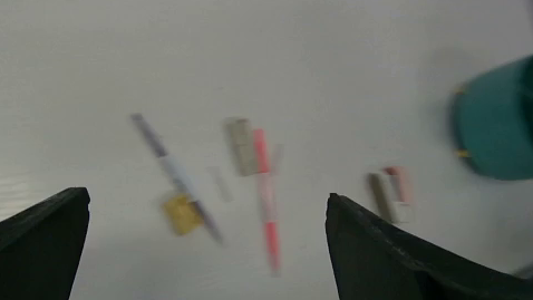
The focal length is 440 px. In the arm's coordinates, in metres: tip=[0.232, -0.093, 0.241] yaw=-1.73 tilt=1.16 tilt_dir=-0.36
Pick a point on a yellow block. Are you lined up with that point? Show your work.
Yellow block: at (183, 215)
Where the gripper would land if lowered vertically: (98, 232)
Gap right in the picture ≈ 0.071 m
Gap up in the picture ≈ 0.017 m
Picture right, in the arm's axes = (cos(yaw), sin(yaw)) = (cos(-1.73), sin(-1.73)) = (-0.159, -0.987)
Picture up, in the arm's axes = (-sin(yaw), cos(yaw)) = (0.987, -0.159)
Move = gap right × picture right + gap up × picture up = 0.071 × (-0.159, -0.987) + 0.017 × (0.987, -0.159) = (0.005, -0.073) m
New position = tip + move = (0.232, -0.093) + (0.005, -0.073) = (0.237, -0.166) m
Length of the move = √(0.005² + (-0.073)²) = 0.073 m
Lined up (within 0.02 m)? 0.073 ≥ 0.02, so no
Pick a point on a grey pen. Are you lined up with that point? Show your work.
Grey pen: at (171, 165)
Where the gripper would land if lowered vertically: (98, 232)
Gap right in the picture ≈ 0.058 m
Gap up in the picture ≈ 0.060 m
Picture right, in the arm's axes = (cos(yaw), sin(yaw)) = (cos(-1.73), sin(-1.73)) = (-0.159, -0.987)
Picture up, in the arm's axes = (-sin(yaw), cos(yaw)) = (0.987, -0.159)
Move = gap right × picture right + gap up × picture up = 0.058 × (-0.159, -0.987) + 0.060 × (0.987, -0.159) = (0.050, -0.067) m
New position = tip + move = (0.232, -0.093) + (0.050, -0.067) = (0.282, -0.160) m
Length of the move = √(0.050² + (-0.067)²) = 0.084 m
Lined up (within 0.02 m)? 0.084 ≥ 0.02, so no
